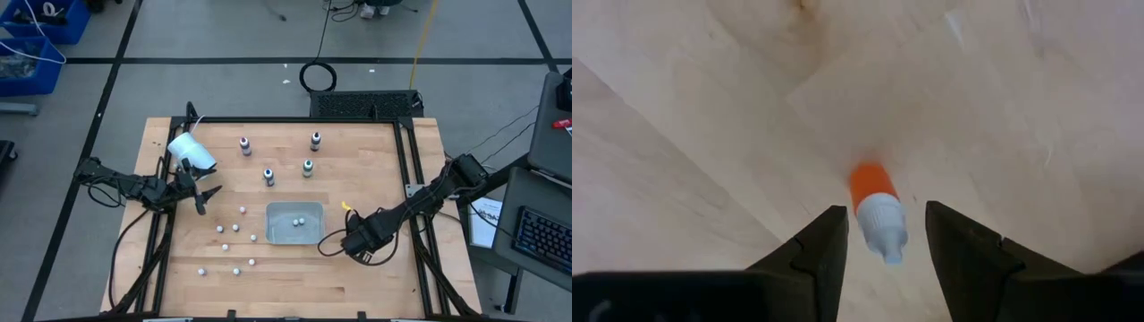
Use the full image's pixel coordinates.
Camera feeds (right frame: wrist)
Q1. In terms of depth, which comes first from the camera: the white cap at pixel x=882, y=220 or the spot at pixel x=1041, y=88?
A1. the white cap at pixel x=882, y=220

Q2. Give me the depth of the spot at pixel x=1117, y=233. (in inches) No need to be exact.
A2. 6 inches

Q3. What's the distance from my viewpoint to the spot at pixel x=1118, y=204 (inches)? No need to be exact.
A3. 6 inches

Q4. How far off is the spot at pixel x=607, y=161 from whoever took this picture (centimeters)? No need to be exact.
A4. 11 centimeters

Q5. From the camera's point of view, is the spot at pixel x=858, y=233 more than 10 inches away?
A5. no

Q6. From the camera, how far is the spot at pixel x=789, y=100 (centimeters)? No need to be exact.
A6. 11 centimeters

